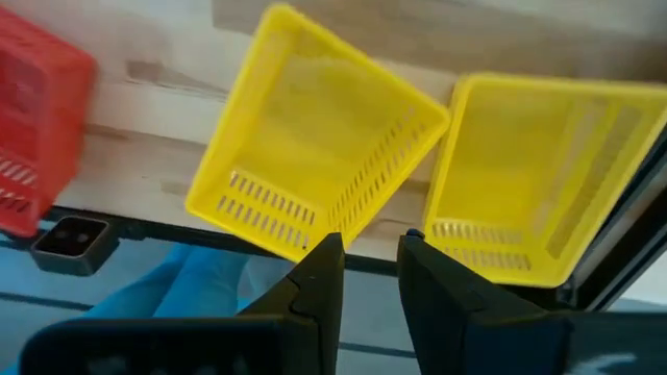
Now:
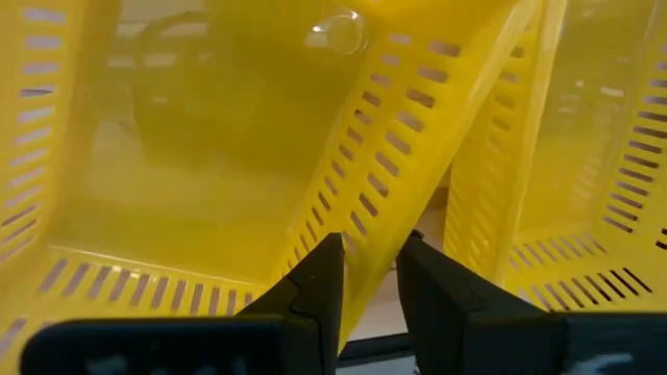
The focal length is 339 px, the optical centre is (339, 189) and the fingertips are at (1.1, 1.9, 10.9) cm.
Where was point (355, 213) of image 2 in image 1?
[371, 187]
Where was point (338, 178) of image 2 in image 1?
[369, 166]
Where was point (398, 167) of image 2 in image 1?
[391, 171]
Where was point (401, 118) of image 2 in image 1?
[398, 149]
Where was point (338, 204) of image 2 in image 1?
[366, 179]
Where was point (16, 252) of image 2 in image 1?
[220, 167]
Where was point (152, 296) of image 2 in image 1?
[270, 202]
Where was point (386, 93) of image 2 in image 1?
[398, 136]
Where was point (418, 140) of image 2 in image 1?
[401, 160]
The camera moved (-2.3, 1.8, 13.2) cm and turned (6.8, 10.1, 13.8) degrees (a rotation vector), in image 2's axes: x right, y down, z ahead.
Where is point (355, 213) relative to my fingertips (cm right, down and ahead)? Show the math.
Match in image 1: (371, 187)
Lens distortion: small
With the camera's turn undone = (371, 187) rotated by (-6.8, -10.1, -13.8) degrees = (315, 227)
Parallax in x = 315 - 355 = -40 px
Pixels from centre = 315 - 339 = -24 px
Depth = (focal length · move right - pixels from centre · move ahead) / parallax = (339 · (-2.3) - (-24) · 13.2) / (-40) = (-779.7 - (-316.8)) / (-40) = -462.9 / (-40) = 11.6 cm
Right of the camera = (x - centre x) · depth / focal length = (355 - 339) · 11.6 / 339 = 0.5 cm
Down from the camera = (y - centre y) · depth / focal length = (213 - 189) · 11.6 / 339 = 0.8 cm
Offset = (right, down, depth) - fingertips = (0.5, 0.8, 11.6) - (1.1, 1.9, 10.9) = (-0.6, -1.1, 0.7) cm
Between the fingers? maybe
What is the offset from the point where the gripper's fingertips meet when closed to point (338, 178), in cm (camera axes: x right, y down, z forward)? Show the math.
Match in image 1: (369, 166)
Lens distortion: small
With the camera's turn undone = (369, 166) rotated by (-6.8, -10.1, -13.8) degrees = (308, 207)
Parallax in x = 308 - 338 = -30 px
Pixels from centre = 308 - 339 = -31 px
Depth = (focal length · move right - pixels from centre · move ahead) / parallax = (339 · (-2.3) - (-31) · 13.2) / (-30) = (-779.7 - (-409.2)) / (-30) = -370.5 / (-30) = 12.3 cm
Right of the camera = (x - centre x) · depth / focal length = (338 - 339) · 12.3 / 339 = 0.0 cm
Down from the camera = (y - centre y) · depth / focal length = (178 - 189) · 12.3 / 339 = -0.4 cm
Offset = (right, down, depth) - fingertips = (0.0, -0.4, 12.3) - (1.1, 1.9, 10.9) = (-1.1, -2.3, 1.4) cm
Between the fingers? no
